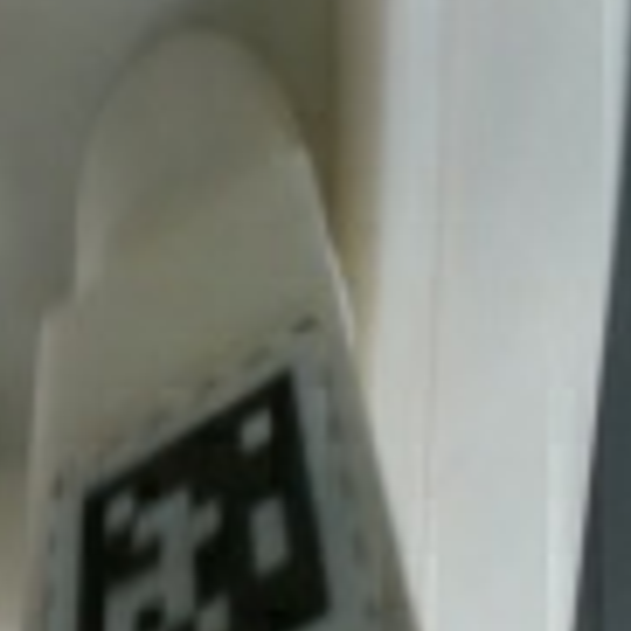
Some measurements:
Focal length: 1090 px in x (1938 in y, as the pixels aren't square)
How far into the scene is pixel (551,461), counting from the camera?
5.5 inches.
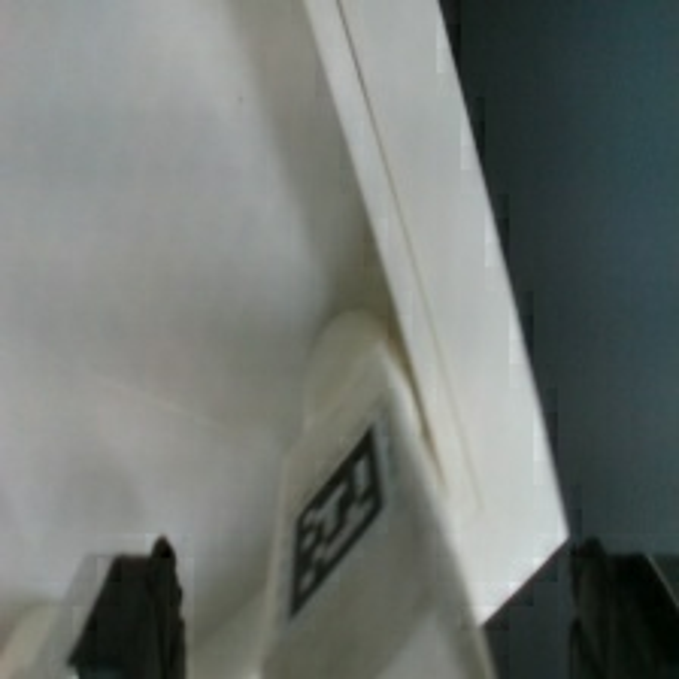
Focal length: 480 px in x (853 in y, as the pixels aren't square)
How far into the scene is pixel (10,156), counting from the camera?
5.4 inches.
